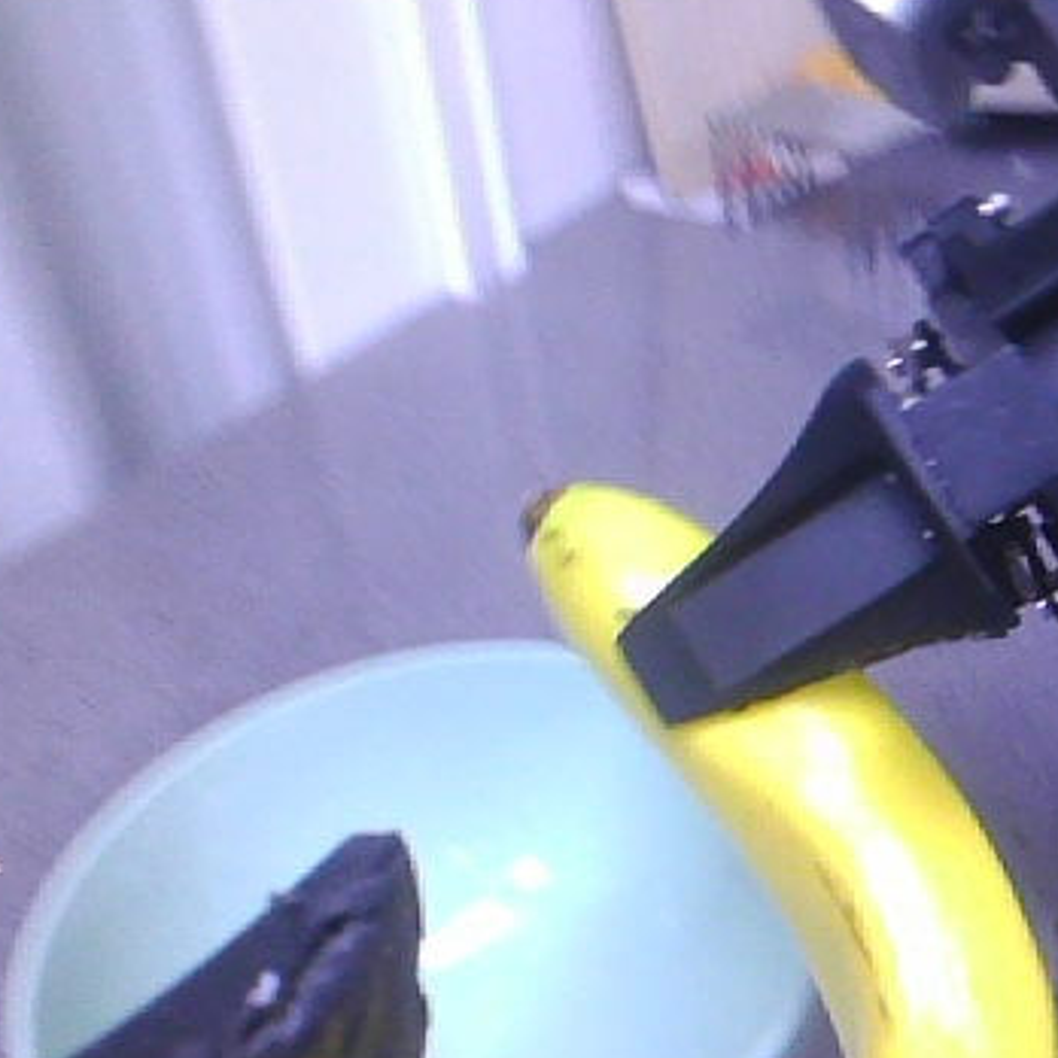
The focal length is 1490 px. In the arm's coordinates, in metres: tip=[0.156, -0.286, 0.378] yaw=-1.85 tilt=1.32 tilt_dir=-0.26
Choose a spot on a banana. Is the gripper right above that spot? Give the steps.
Banana: at (931, 1035)
Going straight down, the gripper lands: below the image
Offset right in the image: about 0.027 m
Offset up in the image: about 0.072 m
Image right, in the arm's axes = (cos(yaw), sin(yaw)) = (cos(-1.85), sin(-1.85)) = (-0.276, -0.961)
Image up, in the arm's axes = (-sin(yaw), cos(yaw)) = (0.961, -0.276)
Move = offset right * image right + offset up * image up = 0.027 * (-0.276, -0.961) + 0.072 * (0.961, -0.276) = (0.062, -0.046) m
Target = tip + move = (0.156, -0.286) + (0.062, -0.046) = (0.218, -0.332) m
Distance to move = sqrt(0.062^2 + (-0.046)^2) = 0.077 m
Lined up (within 0.02 m)? 0.077 >= 0.02, so no
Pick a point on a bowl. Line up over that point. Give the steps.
Bowl: at (524, 913)
Going straight down, the gripper lands: below the image
Offset right in the image: about -0.071 m
Offset up in the image: about 0.240 m
Image right, in the arm's axes = (cos(yaw), sin(yaw)) = (cos(-1.85), sin(-1.85)) = (-0.276, -0.961)
Image up, in the arm's axes = (-sin(yaw), cos(yaw)) = (0.961, -0.276)
Move = offset right * image right + offset up * image up = -0.071 * (-0.276, -0.961) + 0.240 * (0.961, -0.276) = (0.250, 0.002) m
Target = tip + move = (0.156, -0.286) + (0.250, 0.002) = (0.406, -0.284) m
Distance to move = sqrt(0.250^2 + 0.002^2) = 0.250 m
Already lined up (within 0.02 m)? 0.250 >= 0.02, so no
